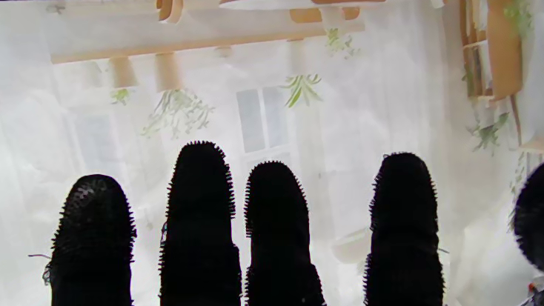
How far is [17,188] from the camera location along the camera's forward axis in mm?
492

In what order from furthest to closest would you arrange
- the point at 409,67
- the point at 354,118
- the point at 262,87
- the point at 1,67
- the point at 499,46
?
the point at 499,46, the point at 409,67, the point at 354,118, the point at 262,87, the point at 1,67

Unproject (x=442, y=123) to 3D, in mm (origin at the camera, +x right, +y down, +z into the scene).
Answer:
(363, -62, 848)

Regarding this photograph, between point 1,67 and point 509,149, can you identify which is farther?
point 509,149

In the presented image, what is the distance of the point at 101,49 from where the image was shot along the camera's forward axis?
51.7 cm

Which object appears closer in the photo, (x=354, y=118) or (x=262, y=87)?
(x=262, y=87)

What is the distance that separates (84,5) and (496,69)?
878 millimetres

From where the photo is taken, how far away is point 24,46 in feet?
1.58

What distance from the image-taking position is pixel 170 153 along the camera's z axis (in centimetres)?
56.4

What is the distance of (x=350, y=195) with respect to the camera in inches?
28.67

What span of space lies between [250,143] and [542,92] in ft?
2.96

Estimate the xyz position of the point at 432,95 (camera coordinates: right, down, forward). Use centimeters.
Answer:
(33.1, -11.8, 82.4)

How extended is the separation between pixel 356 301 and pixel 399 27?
52.5 centimetres

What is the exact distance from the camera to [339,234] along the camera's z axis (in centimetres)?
72.3

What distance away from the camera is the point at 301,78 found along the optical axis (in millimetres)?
655

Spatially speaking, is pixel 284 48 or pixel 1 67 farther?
pixel 284 48

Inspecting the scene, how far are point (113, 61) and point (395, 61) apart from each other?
49.7 centimetres

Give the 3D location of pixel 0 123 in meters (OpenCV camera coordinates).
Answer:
(-0.314, -0.034, 0.479)

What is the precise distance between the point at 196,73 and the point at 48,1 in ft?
0.63

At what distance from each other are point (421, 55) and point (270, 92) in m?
0.36

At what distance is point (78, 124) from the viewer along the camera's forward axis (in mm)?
513

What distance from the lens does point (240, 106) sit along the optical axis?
60.8 centimetres

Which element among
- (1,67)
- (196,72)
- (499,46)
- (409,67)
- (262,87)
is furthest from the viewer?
(499,46)
